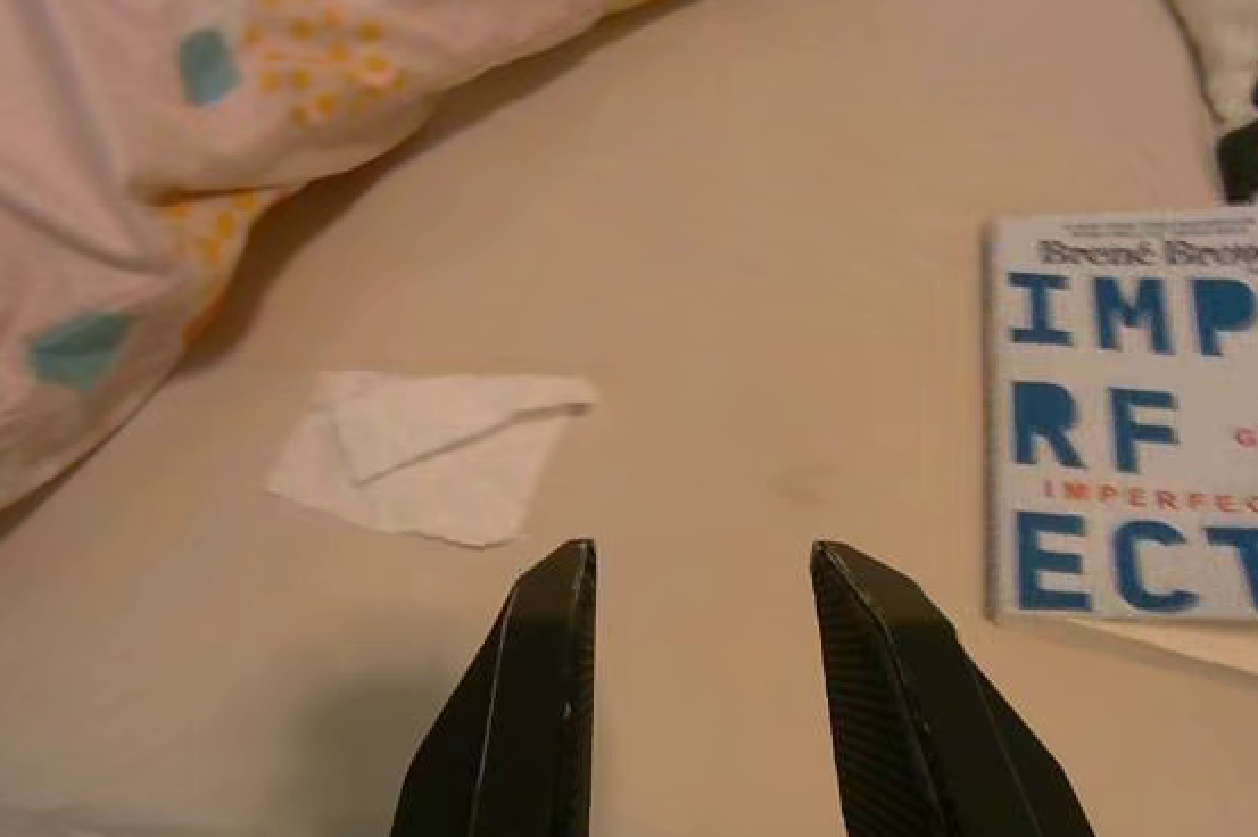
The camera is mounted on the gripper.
So how far is the book at pixel (1165, 449) from the tissue at pixel (435, 449)?
Answer: 27.2 centimetres
